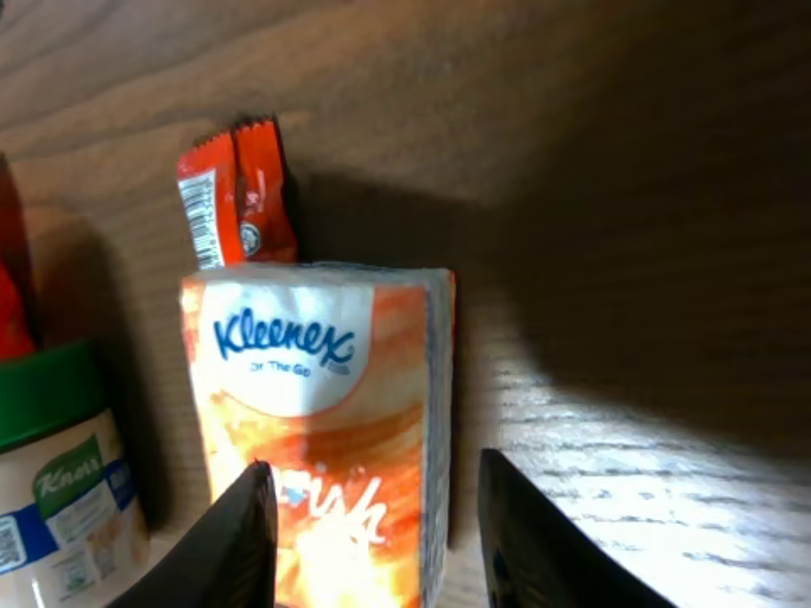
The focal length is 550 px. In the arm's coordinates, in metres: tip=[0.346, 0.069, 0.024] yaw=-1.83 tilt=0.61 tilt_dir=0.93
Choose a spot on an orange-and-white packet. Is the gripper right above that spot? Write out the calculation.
Orange-and-white packet: pixel (318, 340)
Spot straight below the gripper: (385, 483)
Offset right in the picture ≈ -0.011 m
Offset up in the picture ≈ 0.027 m
Picture right, in the arm's axes = (cos(yaw), sin(yaw)) = (cos(-1.83), sin(-1.83)) = (-0.256, -0.967)
Picture up, in the arm's axes = (-sin(yaw), cos(yaw)) = (0.967, -0.256)
Move = offset right · picture right + offset up · picture up = -0.011 · (-0.256, -0.967) + 0.027 · (0.967, -0.256) = (0.029, 0.004) m
Goal = tip + move = (0.346, 0.069) + (0.029, 0.004) = (0.375, 0.073) m
Length of the move = √(0.029² + 0.004²) = 0.029 m
Lined up (within 0.02 m)? 0.029 ≥ 0.02, so no
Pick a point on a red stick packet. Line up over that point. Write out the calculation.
Red stick packet: pixel (230, 169)
Spot straight below the gripper: (385, 483)
Offset right in the picture ≈ -0.057 m
Offset up in the picture ≈ 0.057 m
Picture right, in the arm's axes = (cos(yaw), sin(yaw)) = (cos(-1.83), sin(-1.83)) = (-0.256, -0.967)
Picture up, in the arm's axes = (-sin(yaw), cos(yaw)) = (0.967, -0.256)
Move = offset right · picture right + offset up · picture up = -0.057 · (-0.256, -0.967) + 0.057 · (0.967, -0.256) = (0.070, 0.041) m
Goal = tip + move = (0.346, 0.069) + (0.070, 0.041) = (0.416, 0.110) m
Length of the move = √(0.070² + 0.041²) = 0.081 m
Lined up already (within 0.02 m)? 0.081 ≥ 0.02, so no
